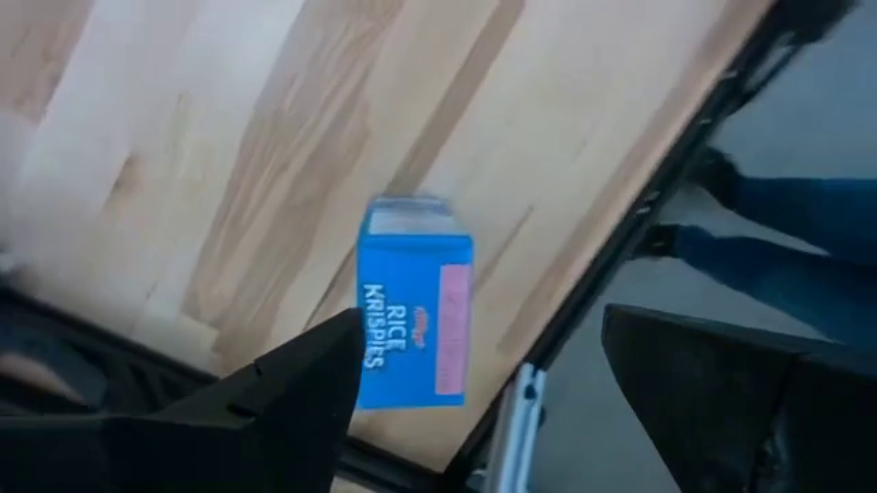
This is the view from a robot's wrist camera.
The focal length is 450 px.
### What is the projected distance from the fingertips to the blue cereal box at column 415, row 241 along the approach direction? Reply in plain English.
Counting only the direction the gripper points, the blue cereal box is ahead of the jaw tips by 5.1 cm.

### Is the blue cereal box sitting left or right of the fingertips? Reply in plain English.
To bring the tool in line with the blue cereal box, nudge it left.

